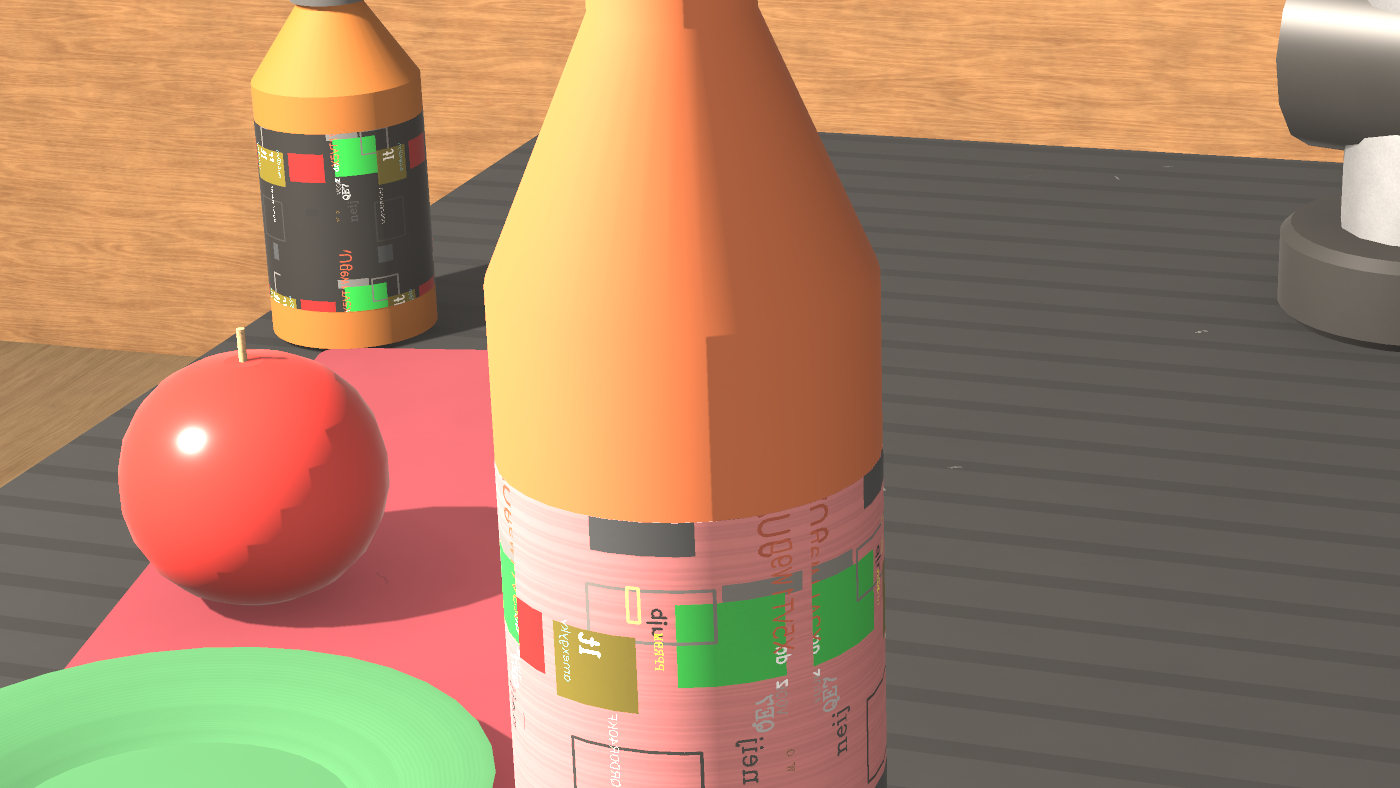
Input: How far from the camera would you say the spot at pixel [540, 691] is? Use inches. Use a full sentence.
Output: Looking through the camera, the spot at pixel [540, 691] is about 21.0 inches away.
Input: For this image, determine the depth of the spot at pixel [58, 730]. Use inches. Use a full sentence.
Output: The scene depth at the spot at pixel [58, 730] is 29.2 inches.
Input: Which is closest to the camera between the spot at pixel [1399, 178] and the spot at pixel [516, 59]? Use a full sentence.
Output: In the depth comparison of the spot at pixel [1399, 178] and the spot at pixel [516, 59], the closer one is the spot at pixel [1399, 178].
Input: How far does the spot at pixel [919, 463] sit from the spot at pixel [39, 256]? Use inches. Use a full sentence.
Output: The spot at pixel [39, 256] and the spot at pixel [919, 463] are 124.1 inches apart.
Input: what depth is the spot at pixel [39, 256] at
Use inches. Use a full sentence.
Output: From where the picture was taken, the spot at pixel [39, 256] is about 154.0 inches away.
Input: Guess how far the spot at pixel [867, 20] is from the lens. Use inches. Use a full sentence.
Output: In this image, the depth of the spot at pixel [867, 20] is roughly 134.1 inches.
